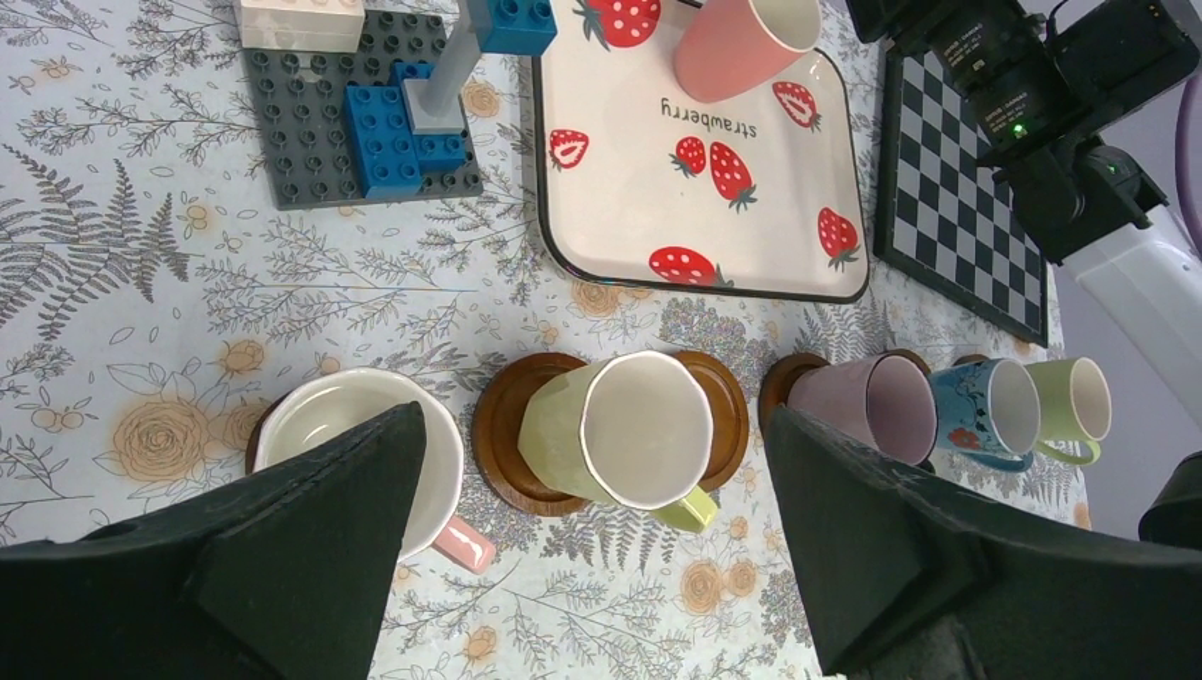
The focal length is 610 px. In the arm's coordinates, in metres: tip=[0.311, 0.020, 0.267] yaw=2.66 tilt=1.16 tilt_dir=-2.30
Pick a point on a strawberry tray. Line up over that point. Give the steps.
Strawberry tray: at (699, 194)
Spot straight below the gripper: (444, 450)
Gap right in the image ≈ 0.234 m
Gap up in the image ≈ 0.228 m
Image right, in the arm's axes = (cos(yaw), sin(yaw)) = (cos(2.66), sin(2.66)) = (-0.886, 0.463)
Image up, in the arm's axes = (-sin(yaw), cos(yaw)) = (-0.463, -0.886)
Move = gap right × image right + gap up × image up = 0.234 × (-0.886, 0.463) + 0.228 × (-0.463, -0.886) = (-0.313, -0.094) m
Goal = tip + move = (0.311, 0.020) + (-0.313, -0.094) = (-0.002, -0.074) m
Length of the move = √((-0.313)² + (-0.094)²) = 0.327 m
Lined up before the move (within 0.02 m)? 0.327 ≥ 0.02, so no
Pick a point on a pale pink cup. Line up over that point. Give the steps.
Pale pink cup: at (749, 36)
Spot straight below the gripper: (444, 450)
Gap right in the image ≈ 0.211 m
Gap up in the image ≈ 0.311 m
Image right, in the arm's axes = (cos(yaw), sin(yaw)) = (cos(2.66), sin(2.66)) = (-0.886, 0.463)
Image up, in the arm's axes = (-sin(yaw), cos(yaw)) = (-0.463, -0.886)
Move = gap right × image right + gap up × image up = 0.211 × (-0.886, 0.463) + 0.311 × (-0.463, -0.886) = (-0.331, -0.178) m
Goal = tip + move = (0.311, 0.020) + (-0.331, -0.178) = (-0.020, -0.158) m
Length of the move = √((-0.331)² + (-0.178)²) = 0.376 m
Lined up before the move (within 0.02 m)? 0.376 ≥ 0.02, so no
